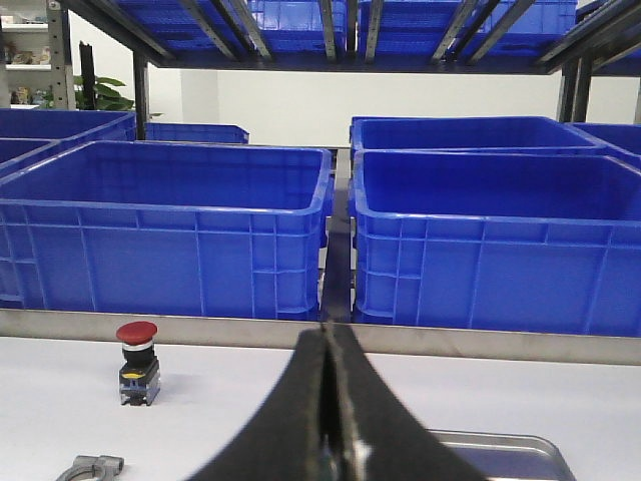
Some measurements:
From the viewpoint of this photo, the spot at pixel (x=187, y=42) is 2202 mm away.
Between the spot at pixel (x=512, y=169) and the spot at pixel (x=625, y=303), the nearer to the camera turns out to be the spot at pixel (x=625, y=303).
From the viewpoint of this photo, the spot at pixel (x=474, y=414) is 487 mm away.
